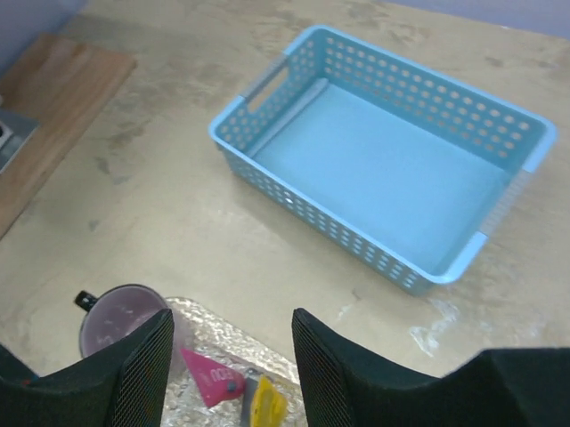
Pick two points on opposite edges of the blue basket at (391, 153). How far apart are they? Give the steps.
Real size ≈ 29.5 cm
Opposite edges: (272, 65), (498, 221)
Size in pixels = sqrt((498 - 272)^2 + (221 - 65)^2) = 275 px
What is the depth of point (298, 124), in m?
0.52
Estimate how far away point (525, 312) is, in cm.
37.8
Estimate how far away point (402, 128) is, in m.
0.49
